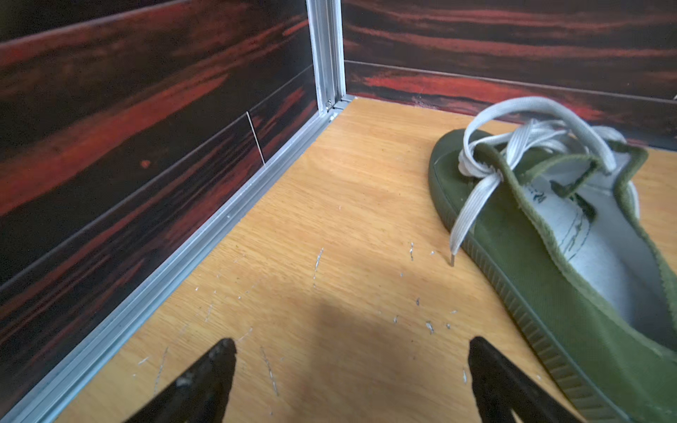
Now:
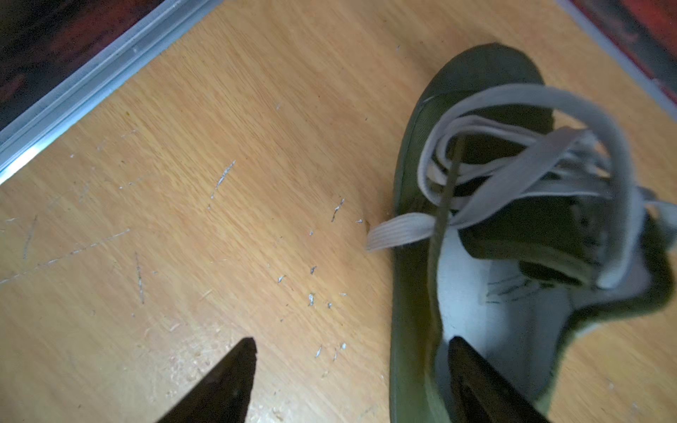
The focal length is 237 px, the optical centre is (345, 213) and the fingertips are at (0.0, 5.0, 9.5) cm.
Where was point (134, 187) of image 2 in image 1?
[250, 293]
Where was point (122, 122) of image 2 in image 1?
[233, 253]
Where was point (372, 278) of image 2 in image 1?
[468, 288]
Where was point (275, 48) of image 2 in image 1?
[325, 180]
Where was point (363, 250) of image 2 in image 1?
[447, 270]
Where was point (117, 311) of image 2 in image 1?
[254, 415]
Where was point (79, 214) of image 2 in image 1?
[206, 332]
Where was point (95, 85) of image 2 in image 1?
[205, 241]
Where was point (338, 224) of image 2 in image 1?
[418, 260]
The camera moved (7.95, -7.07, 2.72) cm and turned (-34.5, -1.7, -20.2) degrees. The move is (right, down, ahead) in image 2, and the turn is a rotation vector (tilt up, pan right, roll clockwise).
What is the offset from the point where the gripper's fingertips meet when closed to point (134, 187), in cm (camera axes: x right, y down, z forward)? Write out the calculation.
Match in image 1: (250, 293)
Lens distortion: small
Without the rotation = (250, 293) rotated by (34.5, 1.7, 20.2) degrees = (260, 111)
Shift in x = 260 − 134 = 126 px
Pixels from centre = 260 − 345 = -85 px
Depth = (focal length × move right − pixels from centre × move ahead) / shift = (237 × 7.95 − (-85) × 2.72) / 126 = (1884.15 − (-231.2)) / 126 = 2115.35 / 126 = 16.8 cm
Right of the camera = (x − centre x) × depth / focal length = (134 − 345) × 16.8 / 237 = -15.0 cm
Down from the camera = (y − centre y) × depth / focal length = (187 − 213) × 16.8 / 237 = -1.8 cm
From the fingertips = (right, down, depth) − fingertips = (-15.0, -1.8, 16.8) − (0.0, 5.0, 9.5) = (-15.0, -6.8, 7.3) cm
Is that point where the fingertips would close? no
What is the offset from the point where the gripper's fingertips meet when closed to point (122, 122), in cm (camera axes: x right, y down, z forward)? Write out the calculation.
Match in image 1: (233, 253)
Lens distortion: small
Without the rotation = (233, 253) rotated by (34.5, 1.7, 20.2) degrees = (246, 58)
Shift in x = 246 − 122 = 124 px
Pixels from centre = 246 − 345 = -99 px
Depth = (focal length × move right − pixels from centre × move ahead) / shift = (237 × 7.95 − (-99) × 2.72) / 124 = (1884.15 − (-269.28)) / 124 = 2153.43 / 124 = 17.4 cm
Right of the camera ≈ -16.4 cm
Down from the camera ≈ -6.2 cm
From the fingertips = (right, down, depth) − fingertips = (-16.4, -6.2, 17.4) − (0.0, 5.0, 9.5) = (-16.4, -11.2, 7.9) cm
Is that point where the fingertips would close? no
